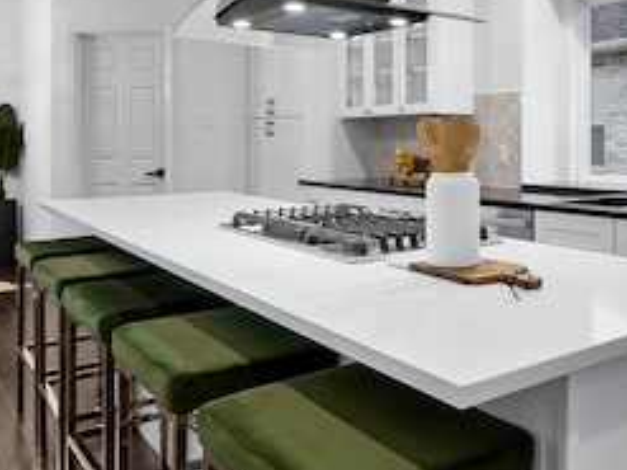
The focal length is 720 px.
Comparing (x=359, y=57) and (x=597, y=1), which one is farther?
(x=359, y=57)

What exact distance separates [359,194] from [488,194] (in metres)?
0.95

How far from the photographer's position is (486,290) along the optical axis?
139 centimetres

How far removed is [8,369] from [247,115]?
2.76 m

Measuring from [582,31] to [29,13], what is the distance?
5122 mm

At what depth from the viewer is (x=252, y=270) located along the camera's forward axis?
1673mm

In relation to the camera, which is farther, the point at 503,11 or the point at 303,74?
the point at 303,74

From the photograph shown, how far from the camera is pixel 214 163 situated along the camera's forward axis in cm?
602

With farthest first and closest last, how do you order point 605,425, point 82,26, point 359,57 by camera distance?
point 82,26, point 359,57, point 605,425

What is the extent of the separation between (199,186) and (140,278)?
3512 millimetres

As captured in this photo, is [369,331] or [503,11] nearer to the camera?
[369,331]

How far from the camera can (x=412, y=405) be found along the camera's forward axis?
1.27 m

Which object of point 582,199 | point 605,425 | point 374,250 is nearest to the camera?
point 605,425

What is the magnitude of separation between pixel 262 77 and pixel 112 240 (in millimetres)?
3730

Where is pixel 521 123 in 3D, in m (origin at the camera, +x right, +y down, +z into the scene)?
(1.17, -0.63, 3.86)

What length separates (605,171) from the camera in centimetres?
396

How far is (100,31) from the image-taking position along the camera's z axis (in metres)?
6.01

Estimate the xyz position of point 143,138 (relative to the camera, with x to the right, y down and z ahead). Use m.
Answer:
(-1.34, -0.82, 6.22)

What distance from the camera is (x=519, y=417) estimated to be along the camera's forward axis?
1194 mm

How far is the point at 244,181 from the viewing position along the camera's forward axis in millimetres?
6149

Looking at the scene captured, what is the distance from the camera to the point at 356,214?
2.26 metres

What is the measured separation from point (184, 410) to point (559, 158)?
2902 mm

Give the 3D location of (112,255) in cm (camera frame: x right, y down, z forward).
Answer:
(-70, 5, 285)
